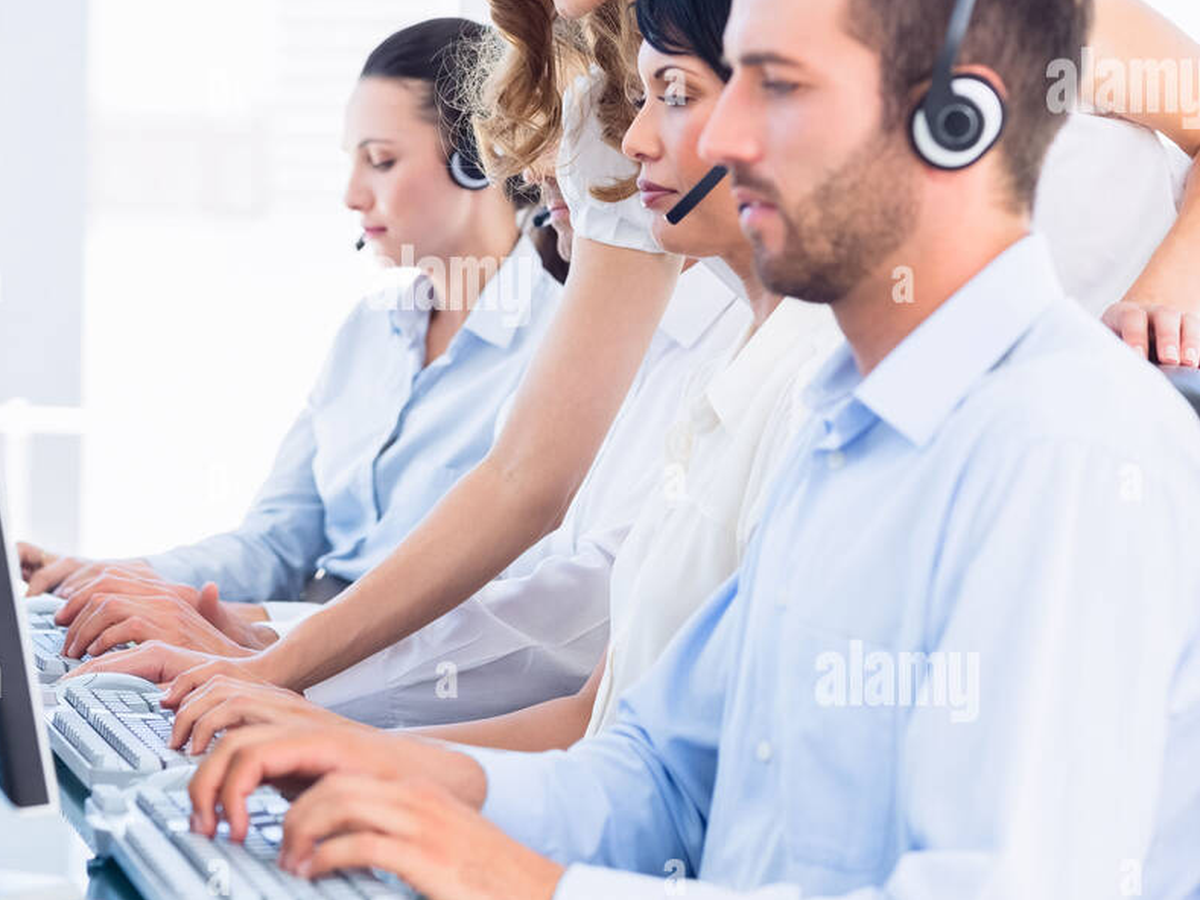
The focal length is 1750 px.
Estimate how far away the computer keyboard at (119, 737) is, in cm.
139.5
